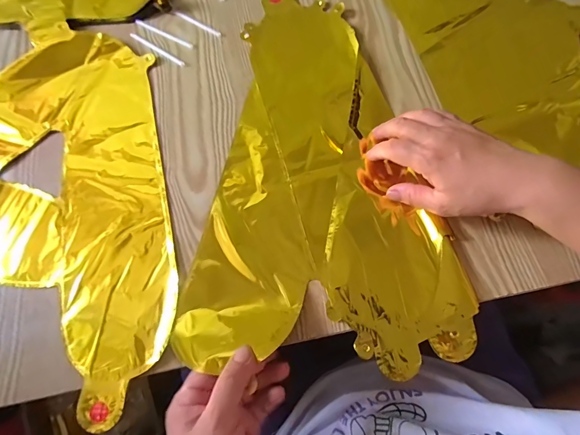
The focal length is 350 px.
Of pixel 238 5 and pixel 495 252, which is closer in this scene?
pixel 495 252

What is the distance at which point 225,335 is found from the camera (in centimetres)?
30.5

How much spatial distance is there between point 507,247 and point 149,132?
0.389 m

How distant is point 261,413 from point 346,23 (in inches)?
16.69

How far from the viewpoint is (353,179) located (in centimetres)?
35.3

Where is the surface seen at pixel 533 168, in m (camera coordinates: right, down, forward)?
(0.193, -0.039, 0.264)

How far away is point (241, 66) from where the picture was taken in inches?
16.44

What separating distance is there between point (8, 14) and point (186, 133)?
29.5 centimetres

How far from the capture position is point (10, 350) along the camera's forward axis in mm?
338

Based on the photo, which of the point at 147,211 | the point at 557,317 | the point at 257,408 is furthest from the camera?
the point at 557,317

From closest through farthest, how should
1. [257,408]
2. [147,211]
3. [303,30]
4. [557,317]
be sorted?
[257,408]
[147,211]
[303,30]
[557,317]

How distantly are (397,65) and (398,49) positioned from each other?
24 millimetres

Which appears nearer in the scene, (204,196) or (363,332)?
(363,332)

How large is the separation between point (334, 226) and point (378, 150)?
85 millimetres

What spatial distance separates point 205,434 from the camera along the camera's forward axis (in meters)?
0.240

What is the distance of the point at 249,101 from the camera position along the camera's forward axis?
40.0 centimetres

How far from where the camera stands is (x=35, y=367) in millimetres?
332

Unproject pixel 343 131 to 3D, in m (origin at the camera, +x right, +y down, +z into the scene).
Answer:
(0.058, -0.091, 0.372)

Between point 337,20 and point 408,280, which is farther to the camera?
point 337,20

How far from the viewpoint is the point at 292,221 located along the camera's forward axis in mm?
350

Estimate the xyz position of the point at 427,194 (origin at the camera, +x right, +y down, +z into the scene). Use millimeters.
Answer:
(126, -21, 311)

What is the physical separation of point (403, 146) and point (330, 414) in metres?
0.288

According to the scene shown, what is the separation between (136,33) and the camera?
1.459ft
